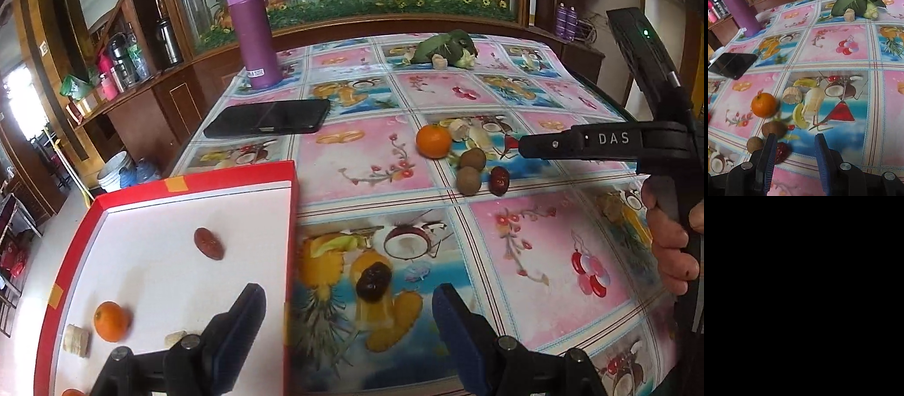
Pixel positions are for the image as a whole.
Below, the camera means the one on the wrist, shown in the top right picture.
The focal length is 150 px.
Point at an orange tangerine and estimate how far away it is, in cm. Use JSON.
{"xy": [763, 105], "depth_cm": 19.0}
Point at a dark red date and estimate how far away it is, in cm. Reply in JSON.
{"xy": [782, 152], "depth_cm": 15.9}
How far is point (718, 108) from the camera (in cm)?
27.0
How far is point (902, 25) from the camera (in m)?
0.223
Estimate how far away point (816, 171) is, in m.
0.138
